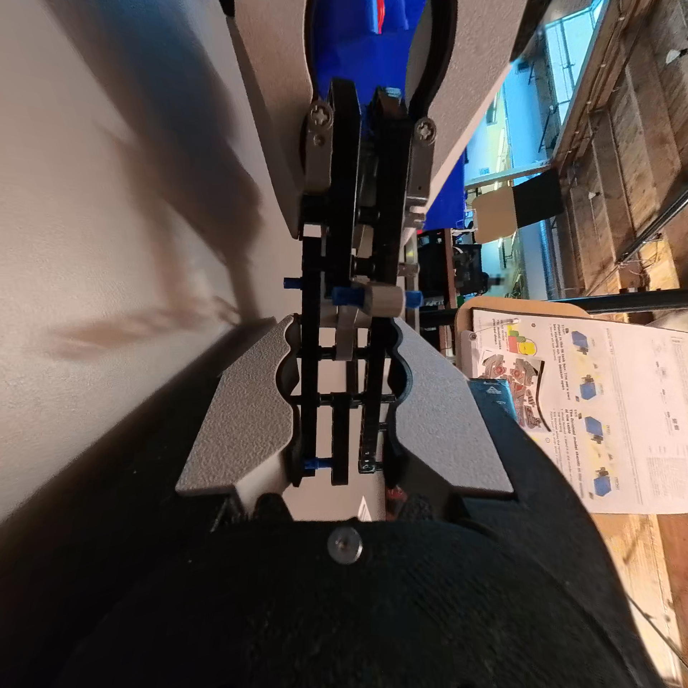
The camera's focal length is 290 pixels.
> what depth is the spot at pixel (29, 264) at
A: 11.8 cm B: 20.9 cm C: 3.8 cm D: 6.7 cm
D: 6.7 cm
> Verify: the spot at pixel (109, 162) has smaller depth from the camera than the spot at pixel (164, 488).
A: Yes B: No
B: No
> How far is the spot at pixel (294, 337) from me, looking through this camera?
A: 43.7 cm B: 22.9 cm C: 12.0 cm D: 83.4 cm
C: 12.0 cm
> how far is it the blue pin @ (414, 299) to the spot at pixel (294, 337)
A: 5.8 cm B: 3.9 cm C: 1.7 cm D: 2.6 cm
A: 5.8 cm
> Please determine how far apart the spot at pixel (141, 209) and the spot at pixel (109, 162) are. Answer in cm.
1.3 cm
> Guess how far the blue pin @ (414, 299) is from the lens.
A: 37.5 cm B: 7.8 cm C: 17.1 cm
B: 7.8 cm
